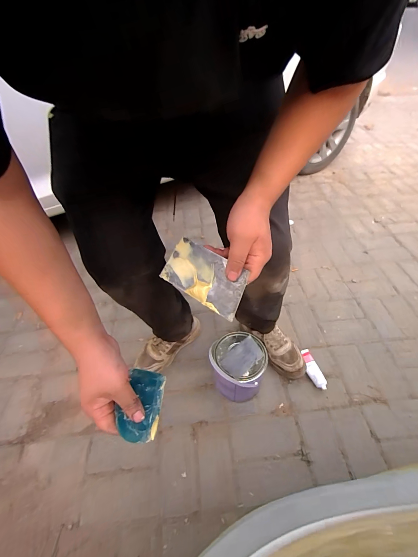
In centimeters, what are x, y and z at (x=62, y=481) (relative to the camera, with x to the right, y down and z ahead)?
(-39.6, 55.2, 70.9)

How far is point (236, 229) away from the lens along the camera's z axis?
350mm

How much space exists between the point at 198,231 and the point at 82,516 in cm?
118.5

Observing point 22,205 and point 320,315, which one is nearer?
point 22,205

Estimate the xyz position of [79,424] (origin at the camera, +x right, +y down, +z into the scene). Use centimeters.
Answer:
(-39.7, 44.9, 80.1)

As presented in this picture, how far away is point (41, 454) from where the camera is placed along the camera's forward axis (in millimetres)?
743

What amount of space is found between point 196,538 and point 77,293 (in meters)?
0.659

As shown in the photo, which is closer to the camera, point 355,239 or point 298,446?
point 298,446

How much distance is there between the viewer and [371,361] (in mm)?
896

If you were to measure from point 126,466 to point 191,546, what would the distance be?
23.9cm

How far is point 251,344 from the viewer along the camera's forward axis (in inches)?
30.45

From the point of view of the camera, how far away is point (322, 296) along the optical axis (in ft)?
3.606

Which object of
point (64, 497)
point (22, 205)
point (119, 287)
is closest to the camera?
point (22, 205)

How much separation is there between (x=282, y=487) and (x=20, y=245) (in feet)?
2.621

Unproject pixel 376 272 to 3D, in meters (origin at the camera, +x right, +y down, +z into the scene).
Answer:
(0.771, -0.026, 1.204)

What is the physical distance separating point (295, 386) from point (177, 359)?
0.399 metres

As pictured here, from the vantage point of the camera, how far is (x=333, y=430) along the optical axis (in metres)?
0.755

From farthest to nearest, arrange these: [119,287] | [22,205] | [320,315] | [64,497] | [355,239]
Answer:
[355,239] → [320,315] → [64,497] → [119,287] → [22,205]

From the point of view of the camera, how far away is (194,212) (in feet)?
5.033

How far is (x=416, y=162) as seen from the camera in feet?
6.423

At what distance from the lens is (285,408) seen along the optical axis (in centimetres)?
79.5

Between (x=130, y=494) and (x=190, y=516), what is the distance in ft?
0.538

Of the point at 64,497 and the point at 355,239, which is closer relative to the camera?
the point at 64,497
